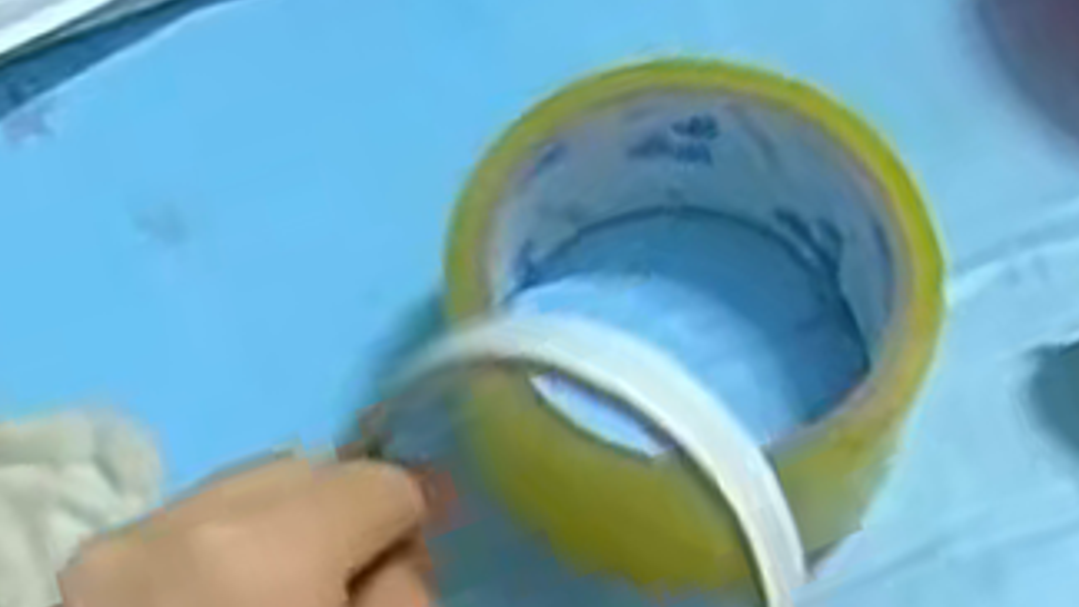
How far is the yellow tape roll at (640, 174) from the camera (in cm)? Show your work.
Endpoints: (691, 57), (695, 596)
Physical size ≈ 10.5 cm
Size in the image = √((695 − 691)² + (596 − 57)²) = 539 px
Focal length ≈ 2260 px
Distance from the camera = focal length × physical size / size in the image = 2260 × 10.5 / 539 = 44.0 cm
